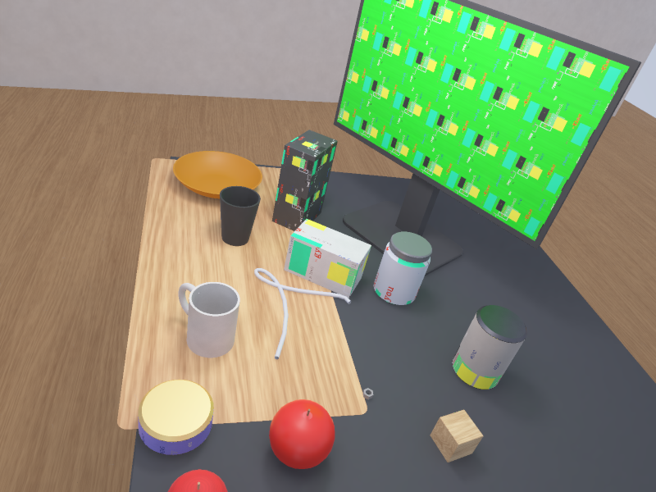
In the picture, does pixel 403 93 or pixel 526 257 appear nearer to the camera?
pixel 403 93

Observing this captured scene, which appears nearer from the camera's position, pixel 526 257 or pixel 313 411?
pixel 313 411

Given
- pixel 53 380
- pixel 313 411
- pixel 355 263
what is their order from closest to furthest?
pixel 313 411 < pixel 355 263 < pixel 53 380

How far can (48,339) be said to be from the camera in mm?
1526

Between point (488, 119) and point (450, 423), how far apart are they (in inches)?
19.25

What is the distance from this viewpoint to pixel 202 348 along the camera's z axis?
689mm

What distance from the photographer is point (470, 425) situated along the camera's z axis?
646mm

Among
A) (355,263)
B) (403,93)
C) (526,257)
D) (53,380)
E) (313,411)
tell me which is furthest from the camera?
(53,380)

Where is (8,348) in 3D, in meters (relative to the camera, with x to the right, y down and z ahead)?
(-0.931, 0.300, 1.470)

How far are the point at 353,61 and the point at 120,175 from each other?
5.467 feet

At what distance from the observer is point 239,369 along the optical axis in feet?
2.273

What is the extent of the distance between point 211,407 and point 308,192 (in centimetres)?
45.4

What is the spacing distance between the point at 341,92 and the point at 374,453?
71.8 centimetres

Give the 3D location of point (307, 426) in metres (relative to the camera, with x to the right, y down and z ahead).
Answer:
(-0.022, 0.202, 0.563)

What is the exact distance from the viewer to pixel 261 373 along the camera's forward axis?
695 mm

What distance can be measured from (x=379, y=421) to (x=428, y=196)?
0.468m

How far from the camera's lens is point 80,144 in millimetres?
2477

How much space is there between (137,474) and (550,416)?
1.858ft

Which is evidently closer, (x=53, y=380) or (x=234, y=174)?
(x=234, y=174)

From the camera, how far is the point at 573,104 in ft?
2.408

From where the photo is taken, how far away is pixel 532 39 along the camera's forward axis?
0.749 metres

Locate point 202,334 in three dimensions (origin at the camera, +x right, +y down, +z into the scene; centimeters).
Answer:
(-16.7, 11.7, 67.2)

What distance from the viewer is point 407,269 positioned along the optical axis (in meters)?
0.818
